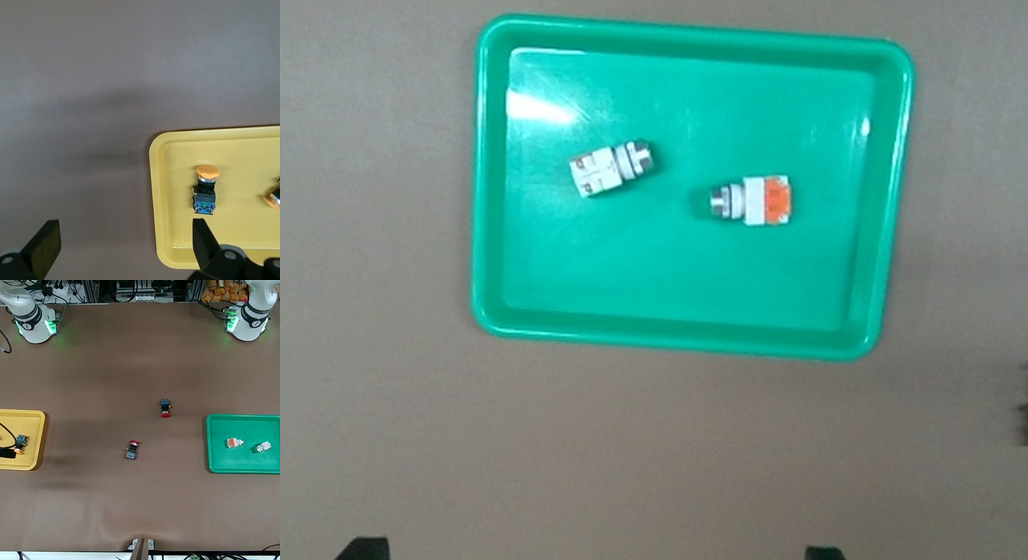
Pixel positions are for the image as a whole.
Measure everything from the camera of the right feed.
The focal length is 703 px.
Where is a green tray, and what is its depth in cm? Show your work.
Pixel: (692, 288)
Opposite edges: (472, 173), (899, 203)
Span in pixels = sqrt((899 - 472)^2 + (203 - 173)^2) = 428 px
Real span ≈ 34.0 cm
Depth = focal length * real span / span in pixels = 703 * 34.0 / 428 = 55.8 cm
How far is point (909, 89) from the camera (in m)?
0.534
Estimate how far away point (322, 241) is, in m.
0.588
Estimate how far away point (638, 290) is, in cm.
59.4
